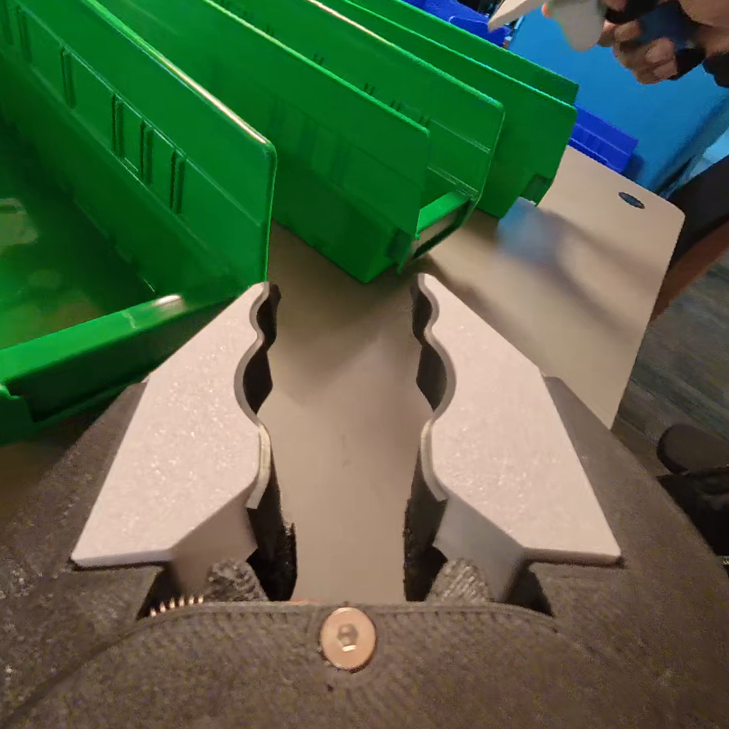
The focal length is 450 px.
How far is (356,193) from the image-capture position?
0.785 feet

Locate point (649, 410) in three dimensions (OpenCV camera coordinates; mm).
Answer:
(1076, 159, 1783)

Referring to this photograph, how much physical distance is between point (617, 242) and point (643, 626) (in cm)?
47.6

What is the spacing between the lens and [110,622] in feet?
0.186

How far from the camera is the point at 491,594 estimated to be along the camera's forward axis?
7.0 centimetres

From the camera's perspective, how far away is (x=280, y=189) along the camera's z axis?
27.2 centimetres

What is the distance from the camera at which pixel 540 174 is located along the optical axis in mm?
355

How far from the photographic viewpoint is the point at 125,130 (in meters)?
0.187

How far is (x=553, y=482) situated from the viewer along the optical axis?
75 millimetres

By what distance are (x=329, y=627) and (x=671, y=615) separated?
42 mm

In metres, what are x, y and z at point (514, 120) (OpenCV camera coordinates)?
(0.113, -0.187, 0.334)

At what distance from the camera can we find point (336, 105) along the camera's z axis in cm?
21.6

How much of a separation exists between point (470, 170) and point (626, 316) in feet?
0.588

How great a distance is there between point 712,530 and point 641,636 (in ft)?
1.114

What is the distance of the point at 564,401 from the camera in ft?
0.296

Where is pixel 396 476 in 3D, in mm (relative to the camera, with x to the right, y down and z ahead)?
(14, 48, 204)

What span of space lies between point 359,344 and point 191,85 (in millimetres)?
142

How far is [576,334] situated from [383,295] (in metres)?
0.145
